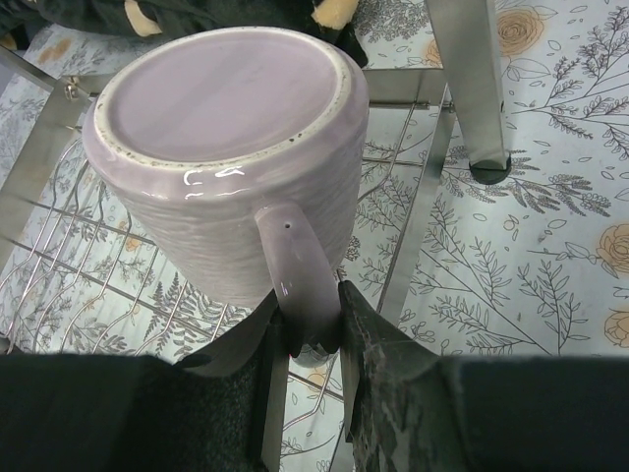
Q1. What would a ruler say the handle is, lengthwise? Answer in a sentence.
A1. It's about 4 centimeters long.

